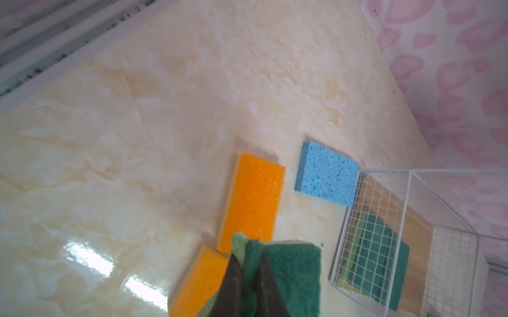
Prompt: Suppose the image is rotated so its right edge becomes the top edge. Would the orange sponge at pixel (x=249, y=217) be below or above the blue sponge at pixel (x=327, y=171)?
A: above
B: below
Response: B

Prompt: To make the blue sponge at pixel (x=327, y=171)'s bounding box enclose the orange sponge at pixel (x=249, y=217) as well, do you extend it on the right or left side?
A: left
B: right
Response: A

